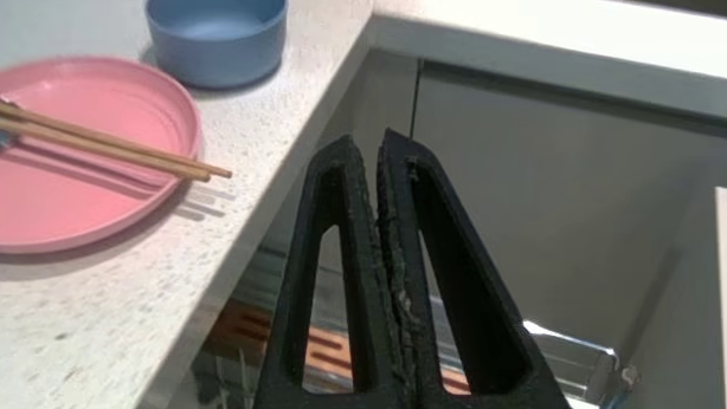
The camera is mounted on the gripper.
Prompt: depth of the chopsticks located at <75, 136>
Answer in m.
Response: Approx. 0.526 m.

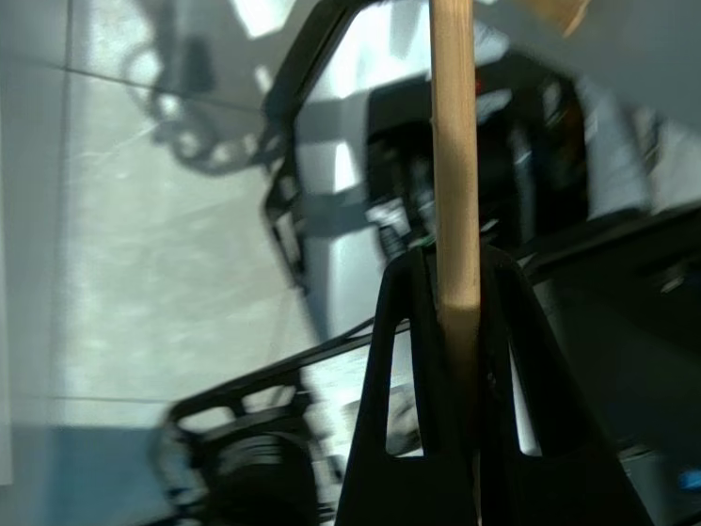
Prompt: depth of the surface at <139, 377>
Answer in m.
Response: Approx. 1.199 m.

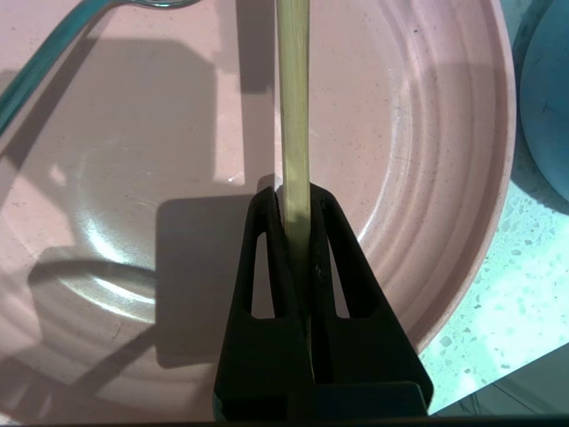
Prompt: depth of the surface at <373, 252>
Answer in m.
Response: Approx. 0.144 m.

